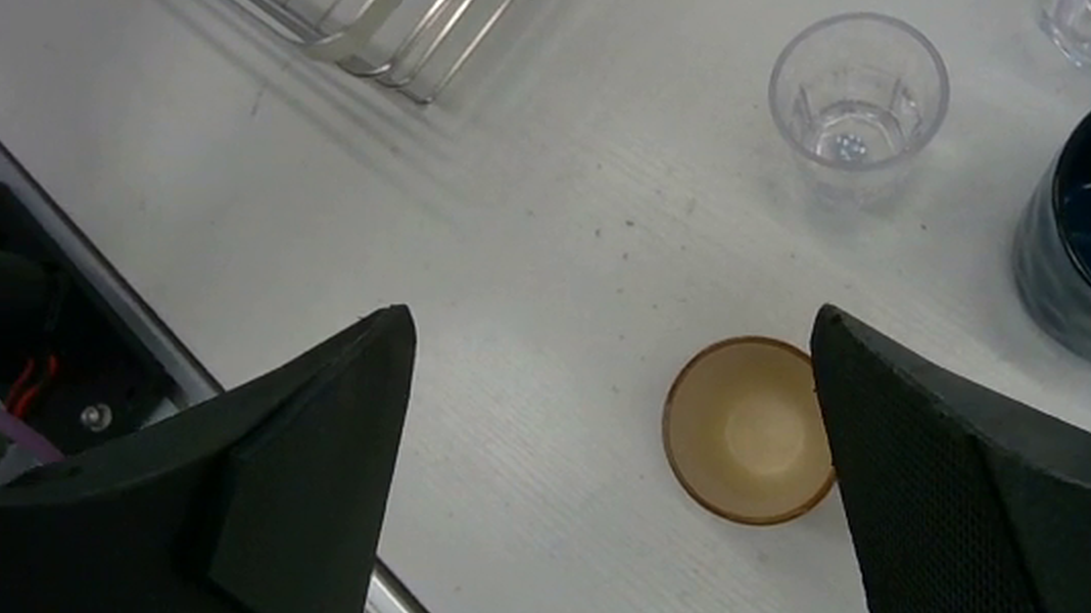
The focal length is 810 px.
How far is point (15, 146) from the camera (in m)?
0.486
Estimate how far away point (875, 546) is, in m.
0.114
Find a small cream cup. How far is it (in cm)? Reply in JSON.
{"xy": [750, 426], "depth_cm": 32.1}
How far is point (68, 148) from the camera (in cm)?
47.4
